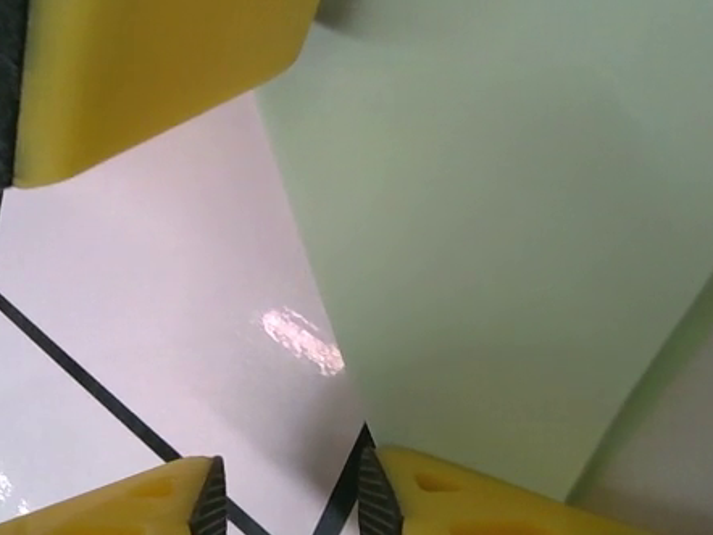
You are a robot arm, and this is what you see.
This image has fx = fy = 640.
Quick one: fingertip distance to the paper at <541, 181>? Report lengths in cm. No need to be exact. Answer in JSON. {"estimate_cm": 5}
